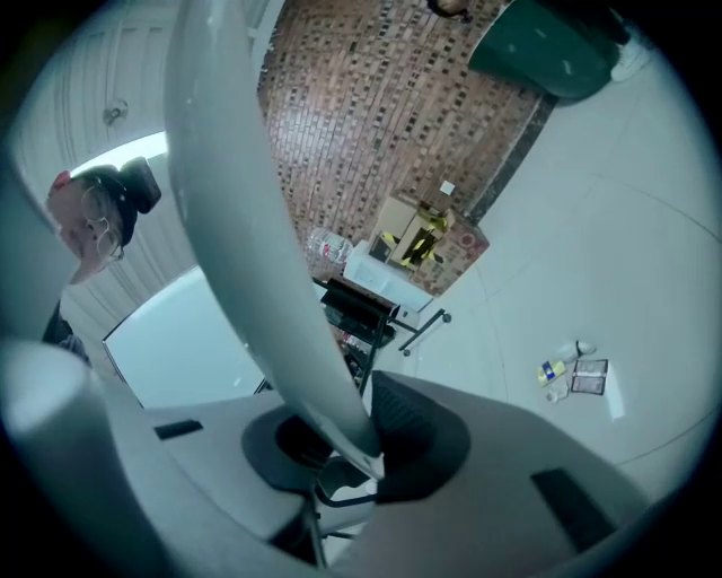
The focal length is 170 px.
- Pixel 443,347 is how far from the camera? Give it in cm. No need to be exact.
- I'd say 98 cm.
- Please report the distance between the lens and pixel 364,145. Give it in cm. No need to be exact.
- Approximately 118 cm.
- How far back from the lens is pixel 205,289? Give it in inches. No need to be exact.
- I'd say 33 in.
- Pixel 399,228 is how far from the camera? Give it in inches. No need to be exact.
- 48 in, roughly.
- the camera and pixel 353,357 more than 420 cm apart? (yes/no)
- No.
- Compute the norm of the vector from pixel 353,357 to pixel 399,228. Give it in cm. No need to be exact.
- Around 184 cm, point to point.
